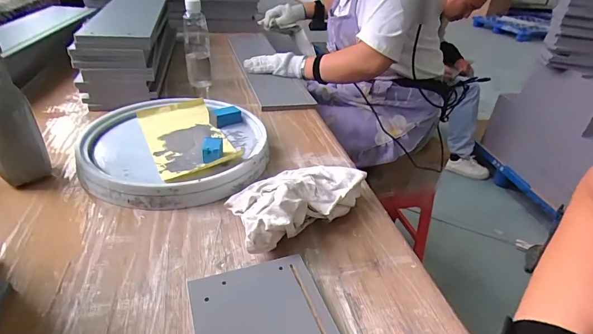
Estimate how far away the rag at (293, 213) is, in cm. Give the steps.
Edge pixels: (244, 232), (366, 173)
Physical size ≈ 18.6 cm
Size in pixels = √((366 − 244)² + (232 − 173)²) = 136 px
Focal length ≈ 360 px
Depth = focal length × physical size ÷ size in pixels = 360 × 18.6 ÷ 136 = 49.2 cm
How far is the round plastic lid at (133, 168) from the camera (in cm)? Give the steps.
Edge pixels: (75, 153), (268, 153)
Physical size ≈ 32.6 cm
Size in pixels = 268 − 75 = 193 px
Depth = focal length × physical size ÷ size in pixels = 360 × 32.6 ÷ 193 = 60.8 cm
